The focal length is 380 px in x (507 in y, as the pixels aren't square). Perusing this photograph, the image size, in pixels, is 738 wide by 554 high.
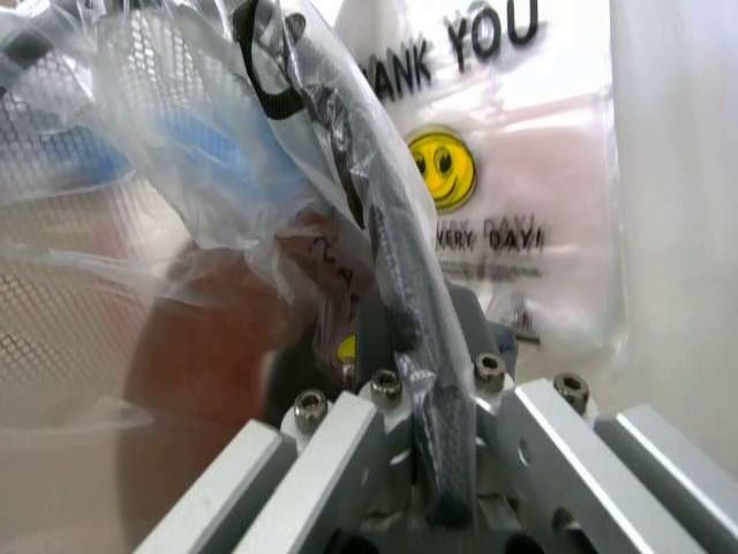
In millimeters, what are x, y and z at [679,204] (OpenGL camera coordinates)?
(273, 48, -321)

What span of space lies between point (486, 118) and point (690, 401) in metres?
0.287

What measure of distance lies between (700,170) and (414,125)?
0.253 m

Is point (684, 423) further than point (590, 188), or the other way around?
point (684, 423)

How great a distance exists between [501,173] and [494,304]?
102 millimetres

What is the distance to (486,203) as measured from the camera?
1.187ft

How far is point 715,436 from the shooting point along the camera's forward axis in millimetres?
358

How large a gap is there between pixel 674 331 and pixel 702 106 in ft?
0.499

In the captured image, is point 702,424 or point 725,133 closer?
point 725,133

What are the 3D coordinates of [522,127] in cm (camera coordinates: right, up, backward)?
(13.5, 9.7, -31.9)

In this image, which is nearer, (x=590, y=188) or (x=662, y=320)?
(x=590, y=188)

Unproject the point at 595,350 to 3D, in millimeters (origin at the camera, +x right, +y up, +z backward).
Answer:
(201, -47, -324)

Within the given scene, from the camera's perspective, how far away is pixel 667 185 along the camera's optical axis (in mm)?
321

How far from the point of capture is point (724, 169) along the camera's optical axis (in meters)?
0.299

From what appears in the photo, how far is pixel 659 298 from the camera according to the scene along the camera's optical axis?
1.144 feet

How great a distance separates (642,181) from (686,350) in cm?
13.0

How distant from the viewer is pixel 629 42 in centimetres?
30.3

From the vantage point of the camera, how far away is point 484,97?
336 millimetres

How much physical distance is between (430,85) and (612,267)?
0.209 m

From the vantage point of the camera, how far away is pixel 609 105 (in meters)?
0.277

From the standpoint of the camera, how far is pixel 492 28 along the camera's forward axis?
31.6 cm
